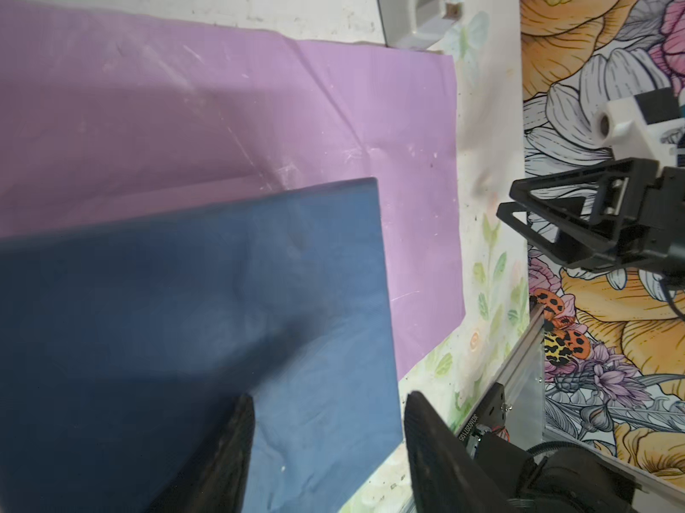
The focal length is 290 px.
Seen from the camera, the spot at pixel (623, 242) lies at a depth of 23.5 centimetres.
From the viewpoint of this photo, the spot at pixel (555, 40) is 43.3 centimetres away.
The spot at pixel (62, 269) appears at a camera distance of 6.3 centimetres.
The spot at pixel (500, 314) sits 43.6 centimetres from the camera.
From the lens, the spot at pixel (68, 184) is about 11.4 centimetres away.
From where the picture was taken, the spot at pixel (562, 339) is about 57.5 centimetres away.
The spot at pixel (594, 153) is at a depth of 44.9 centimetres.
